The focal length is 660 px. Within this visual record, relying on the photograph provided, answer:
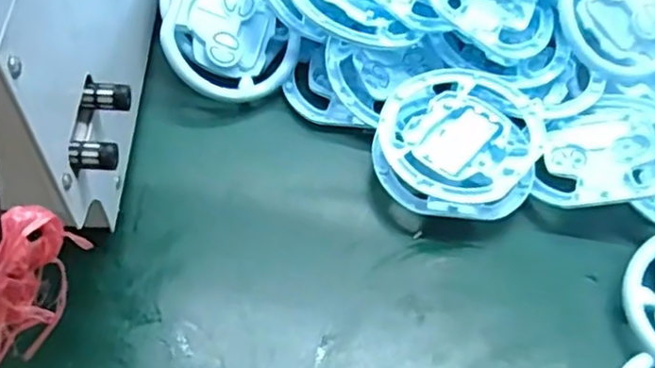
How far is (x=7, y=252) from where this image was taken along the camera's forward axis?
165mm

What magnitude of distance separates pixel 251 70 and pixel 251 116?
0.03 m

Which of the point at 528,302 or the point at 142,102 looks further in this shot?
the point at 142,102

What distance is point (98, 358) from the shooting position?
1.254ft

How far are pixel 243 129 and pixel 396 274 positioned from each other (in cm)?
16.2

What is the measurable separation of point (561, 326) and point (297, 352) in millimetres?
166

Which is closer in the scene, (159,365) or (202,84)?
(159,365)

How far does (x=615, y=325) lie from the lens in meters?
0.42

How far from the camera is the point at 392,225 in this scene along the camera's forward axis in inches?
17.97

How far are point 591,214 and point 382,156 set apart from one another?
146mm

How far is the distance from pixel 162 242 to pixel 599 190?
0.934 feet

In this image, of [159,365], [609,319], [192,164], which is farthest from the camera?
[192,164]

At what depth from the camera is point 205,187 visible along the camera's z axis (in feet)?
1.53

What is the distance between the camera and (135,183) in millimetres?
455

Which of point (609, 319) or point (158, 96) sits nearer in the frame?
point (609, 319)

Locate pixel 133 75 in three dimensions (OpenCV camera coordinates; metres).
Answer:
(-0.144, -0.079, 0.486)

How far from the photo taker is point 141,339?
1.296 feet

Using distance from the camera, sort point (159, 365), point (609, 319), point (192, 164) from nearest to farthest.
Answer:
1. point (159, 365)
2. point (609, 319)
3. point (192, 164)

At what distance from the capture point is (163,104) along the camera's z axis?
0.50 metres

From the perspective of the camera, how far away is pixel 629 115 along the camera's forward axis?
0.48m

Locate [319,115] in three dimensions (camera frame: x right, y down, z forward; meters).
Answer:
(-0.007, -0.049, 0.495)

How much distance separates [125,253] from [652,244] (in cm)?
33.5

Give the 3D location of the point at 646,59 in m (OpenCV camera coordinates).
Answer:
(0.229, -0.088, 0.518)
